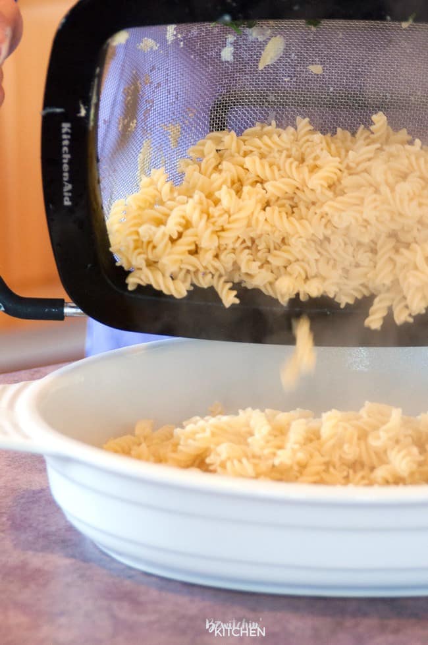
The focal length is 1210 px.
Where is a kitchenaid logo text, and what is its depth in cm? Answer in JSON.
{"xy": [66, 163], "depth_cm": 72.0}
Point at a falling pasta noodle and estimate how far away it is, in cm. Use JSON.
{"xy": [299, 355], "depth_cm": 78.6}
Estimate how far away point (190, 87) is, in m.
0.75
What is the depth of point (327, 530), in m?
0.58
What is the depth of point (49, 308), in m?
0.76
